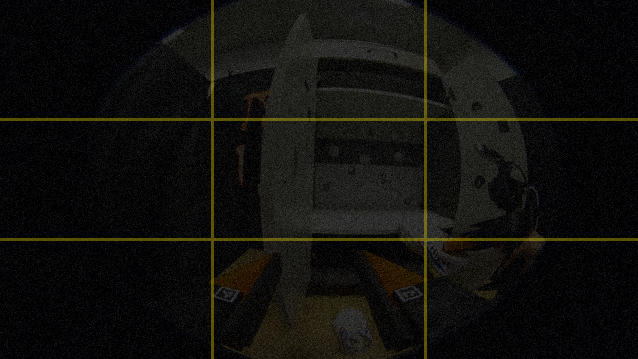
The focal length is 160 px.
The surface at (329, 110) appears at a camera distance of 53.3 centimetres.
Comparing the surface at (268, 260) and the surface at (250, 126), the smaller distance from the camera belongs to the surface at (268, 260).
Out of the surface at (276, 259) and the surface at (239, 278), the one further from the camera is the surface at (276, 259).
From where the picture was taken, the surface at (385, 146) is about 56.8 centimetres away.
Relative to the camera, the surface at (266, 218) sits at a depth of 13.5 centimetres.
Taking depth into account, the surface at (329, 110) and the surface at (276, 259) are 55.9 centimetres apart.
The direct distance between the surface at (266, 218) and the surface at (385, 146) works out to 56.3 centimetres.
